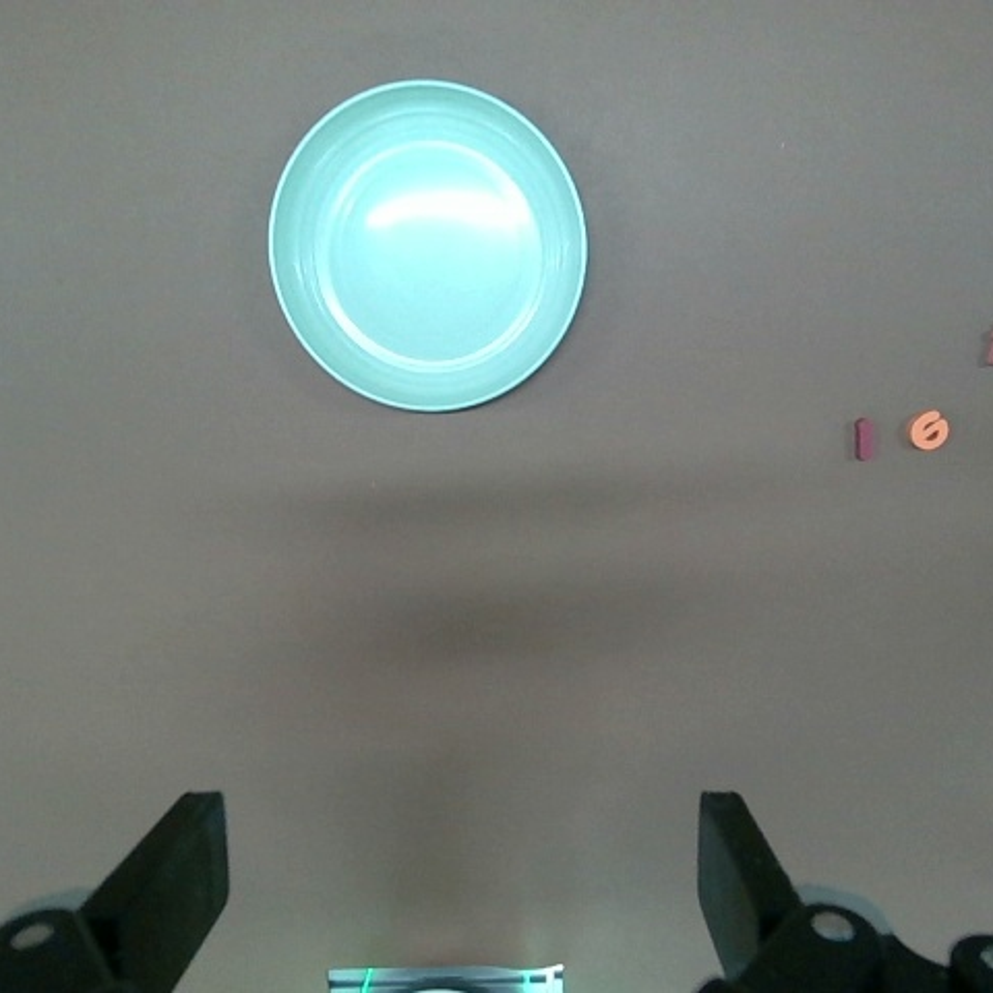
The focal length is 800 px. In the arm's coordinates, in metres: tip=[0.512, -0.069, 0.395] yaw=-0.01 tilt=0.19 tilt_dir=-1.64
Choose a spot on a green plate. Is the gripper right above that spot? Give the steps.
Green plate: at (427, 243)
Spot straight below the gripper: (505, 437)
Error right in the picture ~ -0.047 m
Error up in the picture ~ 0.129 m
Picture right, in the arm's axes = (cos(yaw), sin(yaw)) = (cos(-0.01), sin(-0.01)) = (1.000, -0.010)
Picture up, in the arm's axes = (-sin(yaw), cos(yaw)) = (0.010, 1.000)
Move = error right * picture right + error up * picture up = -0.047 * (1.000, -0.010) + 0.129 * (0.010, 1.000) = (-0.046, 0.129) m
Goal = tip + move = (0.512, -0.069) + (-0.046, 0.129) = (0.466, 0.060) m
Length of the move = sqrt((-0.046)**2 + 0.129**2) = 0.137 m
Lined up (within 0.02 m)? 0.137 >= 0.02, so no
